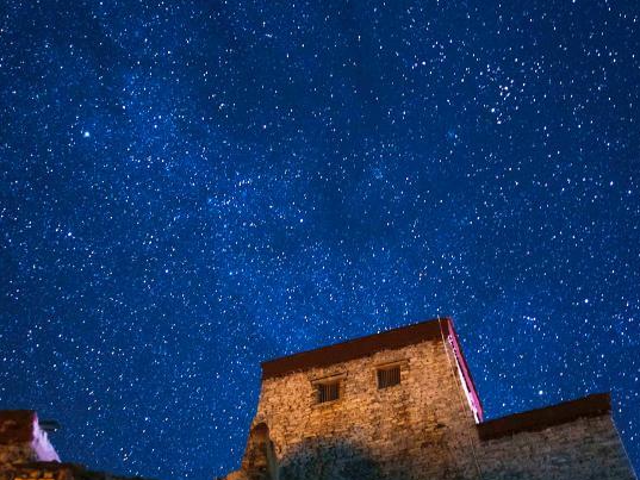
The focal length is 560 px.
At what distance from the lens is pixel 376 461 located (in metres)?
17.1

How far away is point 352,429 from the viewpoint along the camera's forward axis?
1816cm

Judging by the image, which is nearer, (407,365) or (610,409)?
(610,409)

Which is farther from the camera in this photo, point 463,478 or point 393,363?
point 393,363

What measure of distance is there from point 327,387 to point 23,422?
37.0 ft

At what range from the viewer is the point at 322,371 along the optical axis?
20.2m

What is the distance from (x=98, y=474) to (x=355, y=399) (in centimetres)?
1242

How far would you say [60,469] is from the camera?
284 inches

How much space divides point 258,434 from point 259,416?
2.69 metres

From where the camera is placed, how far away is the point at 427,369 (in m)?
18.7

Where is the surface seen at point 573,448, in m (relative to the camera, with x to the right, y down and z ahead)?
(6.79, 5.67, 15.14)

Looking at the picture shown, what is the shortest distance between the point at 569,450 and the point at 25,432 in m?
13.3

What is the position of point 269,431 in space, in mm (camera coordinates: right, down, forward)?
(-1718, 6693, 19158)

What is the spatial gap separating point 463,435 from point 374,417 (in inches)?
112

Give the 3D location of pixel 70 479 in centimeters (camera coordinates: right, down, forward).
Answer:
(-321, 313, 711)

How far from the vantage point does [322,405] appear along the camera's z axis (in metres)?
19.3

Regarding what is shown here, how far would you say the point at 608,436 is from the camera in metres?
14.9

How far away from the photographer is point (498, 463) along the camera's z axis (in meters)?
15.8

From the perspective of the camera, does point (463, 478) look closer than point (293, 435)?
Yes

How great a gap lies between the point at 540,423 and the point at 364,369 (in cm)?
597

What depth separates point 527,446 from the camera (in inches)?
621
